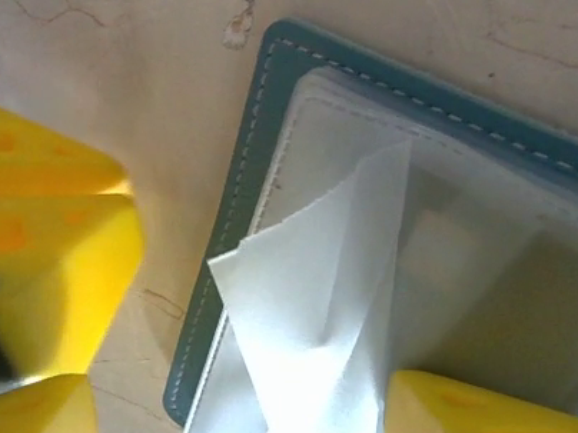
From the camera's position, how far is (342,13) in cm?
9.2

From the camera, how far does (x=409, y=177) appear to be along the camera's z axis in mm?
83

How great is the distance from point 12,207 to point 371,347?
2.59 inches

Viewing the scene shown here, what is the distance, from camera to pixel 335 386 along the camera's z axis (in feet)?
0.328

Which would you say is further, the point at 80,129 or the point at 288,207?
the point at 80,129

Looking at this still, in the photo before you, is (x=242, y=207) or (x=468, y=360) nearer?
(x=468, y=360)

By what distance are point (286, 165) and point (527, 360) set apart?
0.046m

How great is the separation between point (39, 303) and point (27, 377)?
0.047ft

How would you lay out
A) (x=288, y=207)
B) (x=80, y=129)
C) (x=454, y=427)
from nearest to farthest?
(x=454, y=427)
(x=288, y=207)
(x=80, y=129)

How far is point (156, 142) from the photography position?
0.123 meters

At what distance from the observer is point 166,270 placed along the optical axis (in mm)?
135

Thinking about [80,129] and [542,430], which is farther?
[80,129]

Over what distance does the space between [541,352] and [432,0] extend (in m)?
0.053

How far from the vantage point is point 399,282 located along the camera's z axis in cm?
8.8

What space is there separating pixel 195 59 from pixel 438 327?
0.067m

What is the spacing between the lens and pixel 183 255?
13.1 cm

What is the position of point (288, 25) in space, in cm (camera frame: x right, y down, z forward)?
(0.0, -3.3, 9.5)

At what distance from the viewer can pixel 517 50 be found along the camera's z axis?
80 millimetres

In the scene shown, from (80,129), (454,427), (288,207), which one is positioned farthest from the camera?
(80,129)

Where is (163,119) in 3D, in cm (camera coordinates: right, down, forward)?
(-2.7, -2.1, 12.0)

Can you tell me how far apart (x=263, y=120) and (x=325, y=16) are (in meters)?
0.021

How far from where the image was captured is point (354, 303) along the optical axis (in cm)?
9.3

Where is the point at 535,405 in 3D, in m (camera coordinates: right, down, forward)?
(0.033, 0.026, 0.081)
